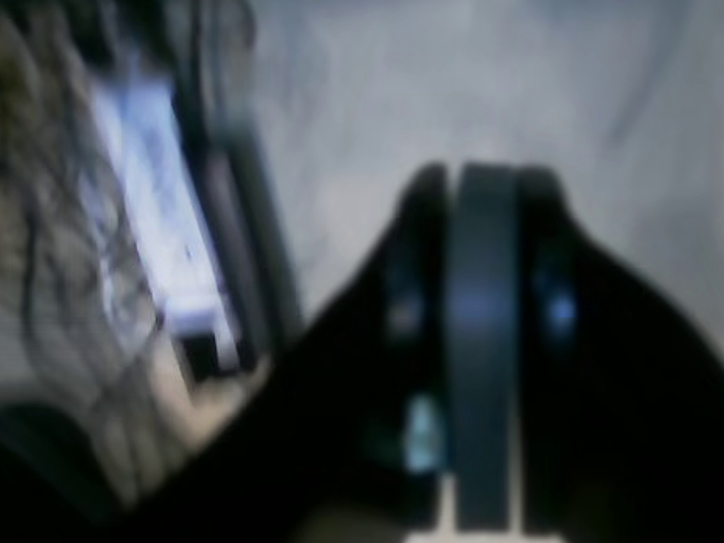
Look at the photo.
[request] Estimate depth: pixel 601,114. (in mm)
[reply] 241 mm
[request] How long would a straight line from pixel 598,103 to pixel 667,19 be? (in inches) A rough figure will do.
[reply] 1 in
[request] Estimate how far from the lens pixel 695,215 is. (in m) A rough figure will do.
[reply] 0.24 m
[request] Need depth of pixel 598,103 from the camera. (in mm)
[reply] 240 mm
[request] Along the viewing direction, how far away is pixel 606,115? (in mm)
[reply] 240 mm
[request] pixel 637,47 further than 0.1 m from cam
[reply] yes
